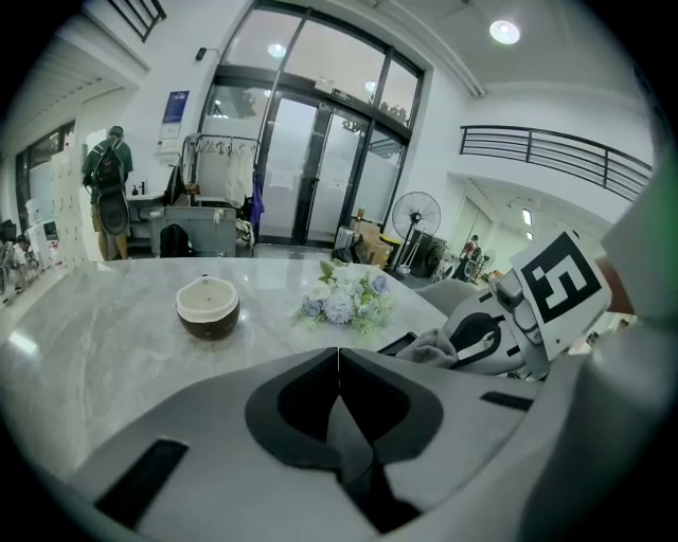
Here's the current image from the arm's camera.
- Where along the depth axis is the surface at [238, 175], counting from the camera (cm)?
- Its depth is about 164.5 centimetres.
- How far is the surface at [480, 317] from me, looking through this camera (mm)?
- 137 millimetres or so.
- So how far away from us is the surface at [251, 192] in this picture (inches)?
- It's about 70.0 inches away.
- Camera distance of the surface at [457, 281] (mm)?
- I'd estimate 678 millimetres.
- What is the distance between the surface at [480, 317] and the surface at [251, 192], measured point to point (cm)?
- I get 231.2 centimetres.
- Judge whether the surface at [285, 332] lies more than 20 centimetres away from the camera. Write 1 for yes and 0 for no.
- 1
